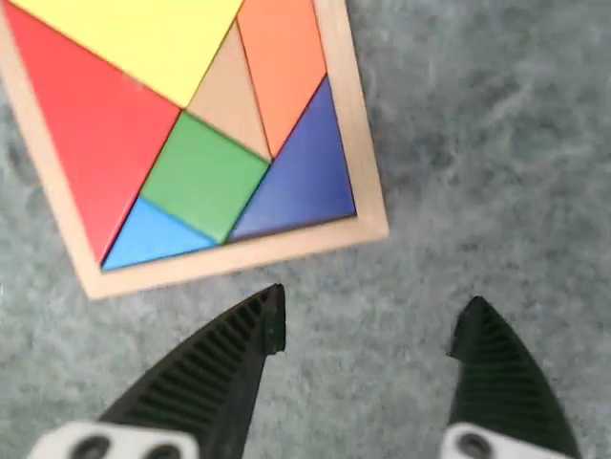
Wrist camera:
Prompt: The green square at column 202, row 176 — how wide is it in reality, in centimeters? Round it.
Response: about 4cm

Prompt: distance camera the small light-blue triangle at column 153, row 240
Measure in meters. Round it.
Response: about 0.18m

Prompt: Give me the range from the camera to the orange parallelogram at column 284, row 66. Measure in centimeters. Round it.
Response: about 16cm

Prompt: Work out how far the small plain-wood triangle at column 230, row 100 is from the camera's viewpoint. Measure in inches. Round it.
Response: about 6in

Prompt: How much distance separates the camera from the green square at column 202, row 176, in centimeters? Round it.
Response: about 17cm

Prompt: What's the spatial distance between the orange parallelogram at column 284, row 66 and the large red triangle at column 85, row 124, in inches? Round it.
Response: about 3in

